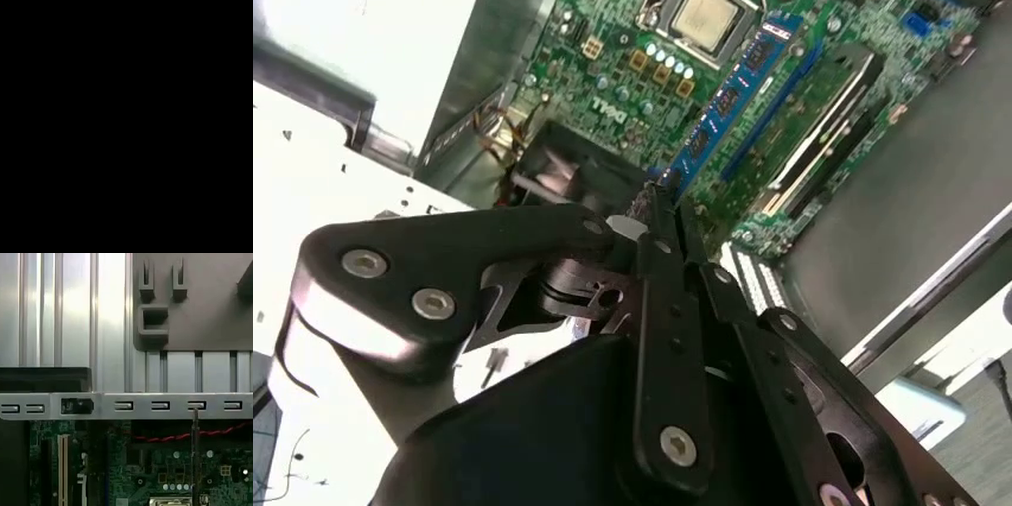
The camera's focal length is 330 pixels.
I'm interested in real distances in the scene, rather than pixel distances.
What's the length of the vector from the spot at (138, 483) to the spot at (187, 432)? Roughly is fine. Reply in plain English.
Answer: Straight-line distance, the spot at (138, 483) to the spot at (187, 432): 17 cm.
Give the depth of the spot at (22, 462) relative to the camera. Roughly is fine. Reply in plain English.
Answer: The z-distance from the camera to the spot at (22, 462) is 36 cm.
At what distance from the camera does the spot at (186, 469) appear? Roughly is fine. Reply in plain English.
Answer: The image puts the spot at (186, 469) at a depth of 35 cm.
